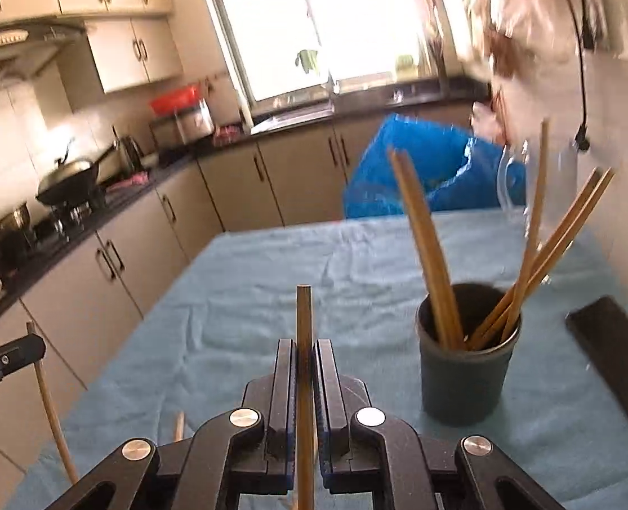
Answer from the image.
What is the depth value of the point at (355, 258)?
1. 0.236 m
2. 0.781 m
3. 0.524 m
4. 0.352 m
3
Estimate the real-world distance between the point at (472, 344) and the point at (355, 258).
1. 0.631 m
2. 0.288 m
2
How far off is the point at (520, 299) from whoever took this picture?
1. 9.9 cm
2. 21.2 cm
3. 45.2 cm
2
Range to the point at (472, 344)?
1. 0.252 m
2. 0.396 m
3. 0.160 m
1
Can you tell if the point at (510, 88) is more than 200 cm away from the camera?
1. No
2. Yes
1
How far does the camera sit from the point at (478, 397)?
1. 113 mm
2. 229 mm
2
